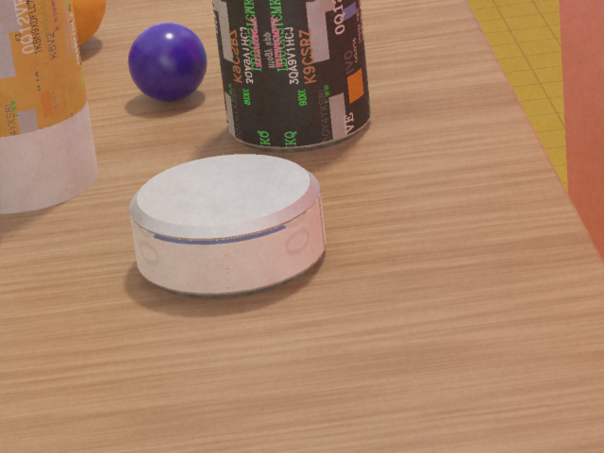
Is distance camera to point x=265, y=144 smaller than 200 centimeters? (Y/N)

Y.

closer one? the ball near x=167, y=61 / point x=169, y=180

Point x=169, y=180.

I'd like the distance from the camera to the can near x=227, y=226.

About 85.1 centimeters.

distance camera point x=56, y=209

About 97.2 centimeters.

